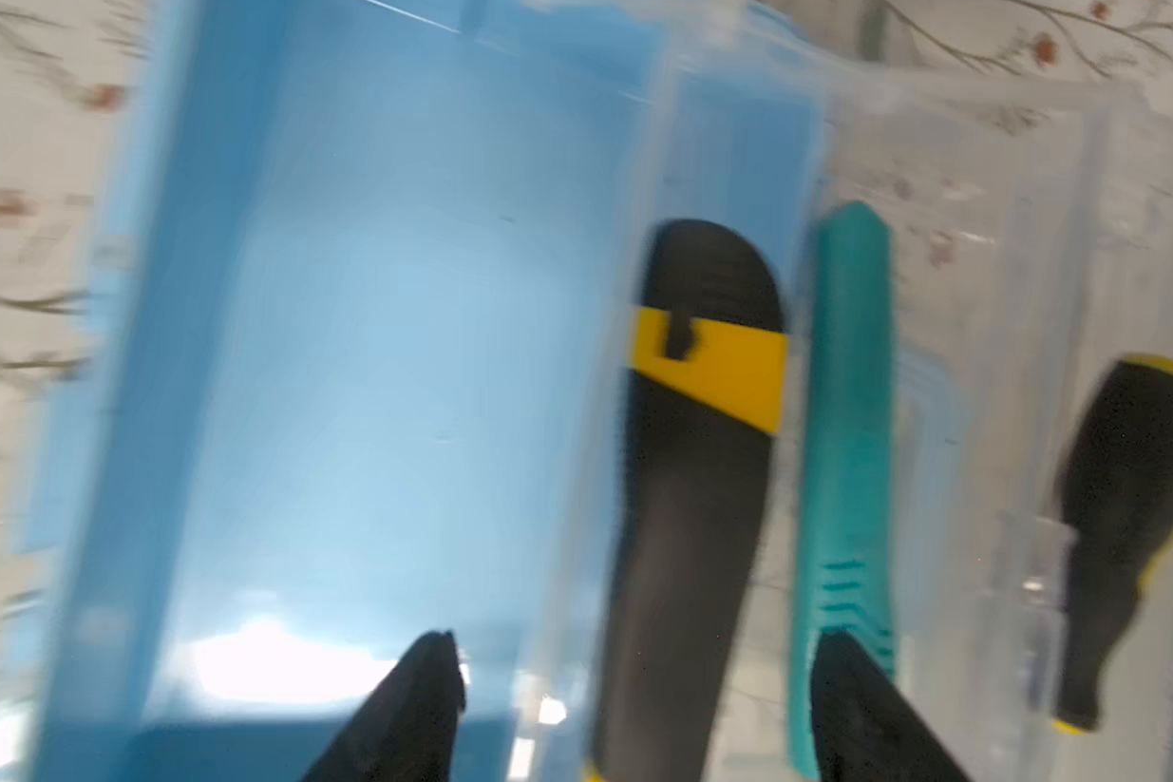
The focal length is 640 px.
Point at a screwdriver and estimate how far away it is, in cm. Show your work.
Pixel: (1137, 450)
Opposite edges: (1058, 721), (1164, 357)
Size in the image = √((1164 - 1058)² + (721 - 357)²) = 379 px
True size ≈ 8.3 cm
Distance = focal length × true size / size in the image = 640 × 8.3 / 379 = 14.0 cm
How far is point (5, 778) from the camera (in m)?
0.122
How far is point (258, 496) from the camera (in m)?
0.197
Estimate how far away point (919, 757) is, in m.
0.067
